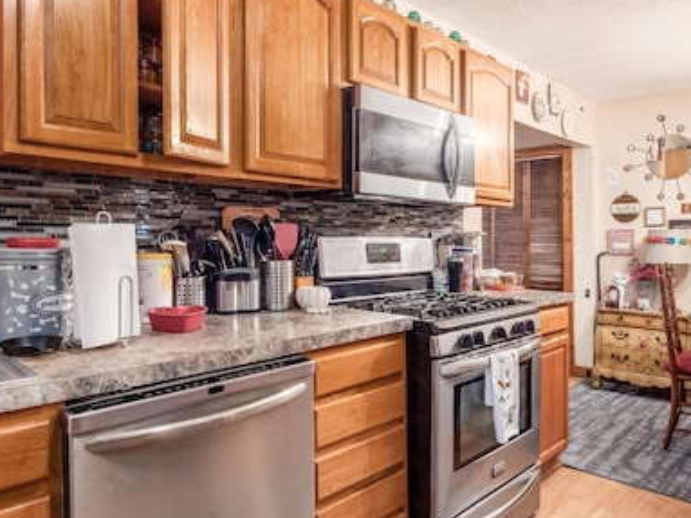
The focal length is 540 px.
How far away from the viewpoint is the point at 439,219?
3.09 metres

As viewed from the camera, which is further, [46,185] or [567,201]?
[567,201]

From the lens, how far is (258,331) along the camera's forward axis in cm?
163

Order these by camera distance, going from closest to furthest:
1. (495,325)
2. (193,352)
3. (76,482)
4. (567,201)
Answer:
(76,482) → (193,352) → (495,325) → (567,201)

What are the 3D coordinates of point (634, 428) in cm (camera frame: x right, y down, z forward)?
(188, 110, 339)

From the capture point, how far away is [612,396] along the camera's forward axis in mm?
4123

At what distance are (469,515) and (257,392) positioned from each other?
1057mm

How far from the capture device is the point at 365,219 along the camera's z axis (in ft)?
8.82

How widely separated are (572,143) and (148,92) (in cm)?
389

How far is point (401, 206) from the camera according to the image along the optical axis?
2.86m

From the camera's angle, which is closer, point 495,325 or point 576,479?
point 495,325

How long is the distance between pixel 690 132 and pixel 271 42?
384cm

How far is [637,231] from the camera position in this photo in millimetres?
4479

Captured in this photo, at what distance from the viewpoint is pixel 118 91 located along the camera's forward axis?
5.15 ft

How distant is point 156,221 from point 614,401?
11.8 feet

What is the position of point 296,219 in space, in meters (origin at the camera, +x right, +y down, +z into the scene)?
(-0.21, -0.17, 2.39)

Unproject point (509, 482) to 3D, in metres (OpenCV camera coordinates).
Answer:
(0.67, 0.91, 2.16)

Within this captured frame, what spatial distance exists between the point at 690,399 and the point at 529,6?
3054mm

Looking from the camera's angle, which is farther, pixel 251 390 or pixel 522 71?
pixel 522 71

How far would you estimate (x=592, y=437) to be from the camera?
129 inches

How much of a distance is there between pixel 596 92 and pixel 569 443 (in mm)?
2951

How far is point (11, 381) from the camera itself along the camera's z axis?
109 cm

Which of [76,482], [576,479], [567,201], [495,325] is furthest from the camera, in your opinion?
[567,201]
